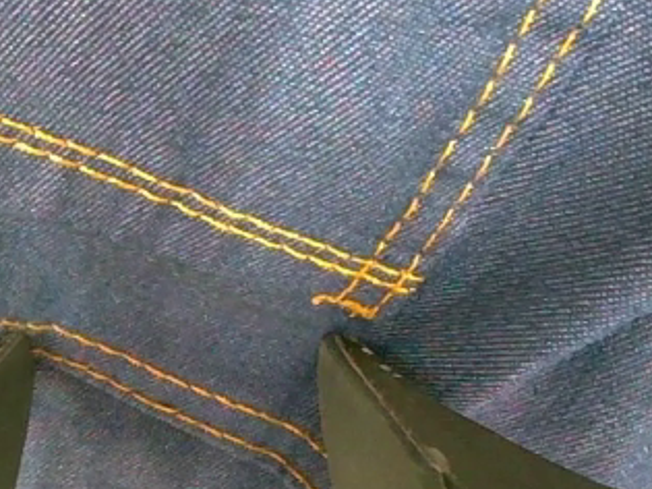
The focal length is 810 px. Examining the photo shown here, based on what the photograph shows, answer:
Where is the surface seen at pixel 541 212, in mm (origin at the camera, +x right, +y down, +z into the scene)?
(33, -5, 129)

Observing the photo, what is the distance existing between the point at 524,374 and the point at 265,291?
0.046 metres

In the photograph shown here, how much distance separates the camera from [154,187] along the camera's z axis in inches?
4.78

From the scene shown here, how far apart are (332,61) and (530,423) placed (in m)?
0.081

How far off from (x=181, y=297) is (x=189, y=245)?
0.048ft

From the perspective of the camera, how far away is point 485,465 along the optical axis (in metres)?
0.082

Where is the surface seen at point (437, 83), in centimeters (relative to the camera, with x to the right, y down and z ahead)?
(1.6, -2.3, 11.7)

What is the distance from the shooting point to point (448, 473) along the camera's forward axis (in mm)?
80

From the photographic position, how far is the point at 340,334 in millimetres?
136

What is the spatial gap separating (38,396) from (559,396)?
101 millimetres

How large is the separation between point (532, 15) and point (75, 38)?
2.55 inches

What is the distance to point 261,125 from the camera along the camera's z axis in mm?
117

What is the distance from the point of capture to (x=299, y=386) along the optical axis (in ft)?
0.473

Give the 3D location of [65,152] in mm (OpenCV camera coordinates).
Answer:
(-41, -15, 117)

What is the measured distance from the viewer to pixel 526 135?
12.2cm

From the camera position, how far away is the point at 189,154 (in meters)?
0.119

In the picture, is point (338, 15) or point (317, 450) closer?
point (338, 15)

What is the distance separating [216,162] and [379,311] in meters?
0.040

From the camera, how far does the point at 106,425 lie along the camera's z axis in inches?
5.95

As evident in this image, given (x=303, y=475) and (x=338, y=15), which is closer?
(x=338, y=15)
